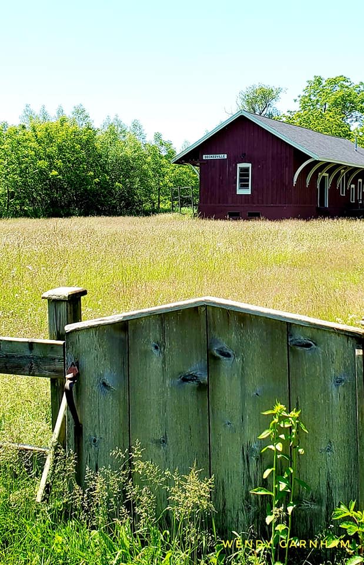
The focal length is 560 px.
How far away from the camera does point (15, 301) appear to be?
736cm

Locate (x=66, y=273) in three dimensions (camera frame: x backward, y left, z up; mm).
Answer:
(-9016, 1840, 136)

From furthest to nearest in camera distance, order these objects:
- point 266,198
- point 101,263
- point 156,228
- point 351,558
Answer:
point 266,198
point 156,228
point 101,263
point 351,558

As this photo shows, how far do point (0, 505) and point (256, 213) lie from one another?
2750 cm

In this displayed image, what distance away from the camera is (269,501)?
2.20 m

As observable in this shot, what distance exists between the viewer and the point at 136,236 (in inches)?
602

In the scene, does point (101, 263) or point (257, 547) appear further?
point (101, 263)

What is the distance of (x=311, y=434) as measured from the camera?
214cm

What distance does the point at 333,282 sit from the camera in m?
9.03

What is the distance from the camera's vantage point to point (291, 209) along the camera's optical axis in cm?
2848

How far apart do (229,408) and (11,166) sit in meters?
51.2

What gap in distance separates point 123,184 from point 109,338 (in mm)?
55509

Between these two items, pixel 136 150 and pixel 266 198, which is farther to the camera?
pixel 136 150

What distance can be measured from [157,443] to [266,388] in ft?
1.71

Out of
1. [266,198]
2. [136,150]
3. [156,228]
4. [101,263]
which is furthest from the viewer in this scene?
[136,150]

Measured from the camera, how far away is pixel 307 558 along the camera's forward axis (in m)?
2.18

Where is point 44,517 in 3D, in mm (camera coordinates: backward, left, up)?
(-2424, 588, -1006)

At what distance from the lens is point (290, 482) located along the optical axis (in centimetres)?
214

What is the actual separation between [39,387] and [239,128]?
26.7 m

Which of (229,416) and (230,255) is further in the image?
(230,255)

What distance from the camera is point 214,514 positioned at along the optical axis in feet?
7.48

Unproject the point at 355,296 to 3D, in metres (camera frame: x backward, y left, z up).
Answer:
(-7.58, -2.33, -0.19)

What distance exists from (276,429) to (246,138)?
28175 mm
